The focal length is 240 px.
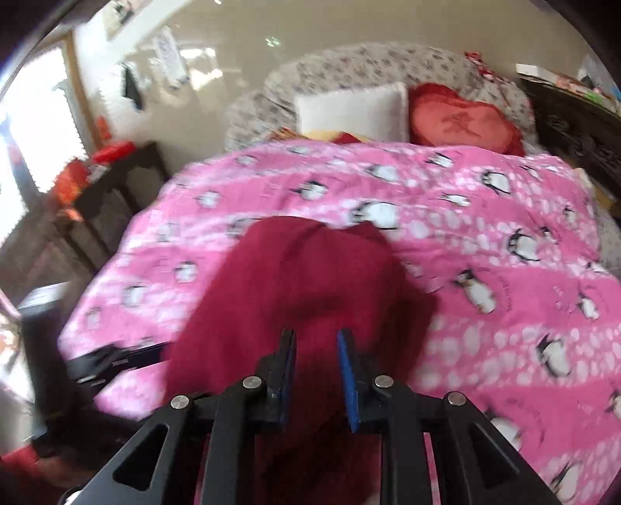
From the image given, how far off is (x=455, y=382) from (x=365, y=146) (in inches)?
19.35

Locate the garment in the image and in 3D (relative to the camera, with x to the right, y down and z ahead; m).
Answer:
(303, 280), at (-0.006, 0.003, 0.167)

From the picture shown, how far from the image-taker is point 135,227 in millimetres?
502

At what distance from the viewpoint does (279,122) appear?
81.6 centimetres

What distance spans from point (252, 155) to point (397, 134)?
0.488 meters

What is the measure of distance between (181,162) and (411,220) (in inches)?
72.76

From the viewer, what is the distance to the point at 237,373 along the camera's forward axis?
0.482 ft

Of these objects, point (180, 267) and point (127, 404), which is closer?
point (127, 404)

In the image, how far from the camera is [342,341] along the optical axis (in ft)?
0.357

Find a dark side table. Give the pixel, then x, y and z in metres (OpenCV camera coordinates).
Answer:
(123, 171), at (-1.367, -0.752, 1.210)

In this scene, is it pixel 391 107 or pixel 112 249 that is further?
pixel 112 249

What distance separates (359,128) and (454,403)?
2.555ft

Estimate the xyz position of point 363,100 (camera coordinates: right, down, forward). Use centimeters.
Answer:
(17.1, -58.2, 63.0)

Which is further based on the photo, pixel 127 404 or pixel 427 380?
pixel 127 404

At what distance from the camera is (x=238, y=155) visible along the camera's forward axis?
46.2 centimetres

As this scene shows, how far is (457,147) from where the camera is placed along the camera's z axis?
331 millimetres

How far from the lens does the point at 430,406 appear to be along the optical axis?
0.066m

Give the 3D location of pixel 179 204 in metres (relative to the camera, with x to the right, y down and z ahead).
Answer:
(-0.256, -0.137, 0.396)

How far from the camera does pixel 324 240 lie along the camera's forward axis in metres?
0.188
